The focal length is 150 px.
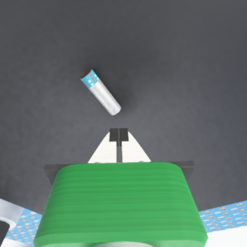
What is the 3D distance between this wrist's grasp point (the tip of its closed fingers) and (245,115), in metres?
0.16

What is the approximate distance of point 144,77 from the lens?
151 mm

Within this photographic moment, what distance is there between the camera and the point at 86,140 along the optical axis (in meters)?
0.20

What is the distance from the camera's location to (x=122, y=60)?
14.0cm

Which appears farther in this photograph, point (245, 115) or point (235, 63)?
point (245, 115)

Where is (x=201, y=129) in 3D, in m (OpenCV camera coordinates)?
(0.102, 0.007, 0.198)

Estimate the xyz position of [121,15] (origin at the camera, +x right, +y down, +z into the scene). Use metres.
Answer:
(-0.002, -0.086, 0.119)

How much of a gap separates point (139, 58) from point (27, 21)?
97mm

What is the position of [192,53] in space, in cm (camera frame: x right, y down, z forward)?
(6.3, -6.5, 13.9)

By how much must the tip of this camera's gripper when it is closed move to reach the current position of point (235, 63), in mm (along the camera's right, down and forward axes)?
(113, -66, -26)

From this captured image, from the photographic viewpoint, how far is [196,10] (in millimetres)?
119

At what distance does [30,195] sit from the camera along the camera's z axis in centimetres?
29.7

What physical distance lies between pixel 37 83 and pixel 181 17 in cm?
14.6

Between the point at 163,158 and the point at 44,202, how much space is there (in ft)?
0.88

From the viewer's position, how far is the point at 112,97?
154 mm

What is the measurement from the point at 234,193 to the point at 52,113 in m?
0.38

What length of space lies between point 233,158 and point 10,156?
13.52 inches

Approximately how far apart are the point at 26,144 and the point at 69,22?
0.555 feet

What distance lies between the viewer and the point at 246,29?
12.8 centimetres

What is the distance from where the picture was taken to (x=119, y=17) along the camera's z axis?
0.392ft

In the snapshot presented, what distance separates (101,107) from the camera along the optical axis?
172mm
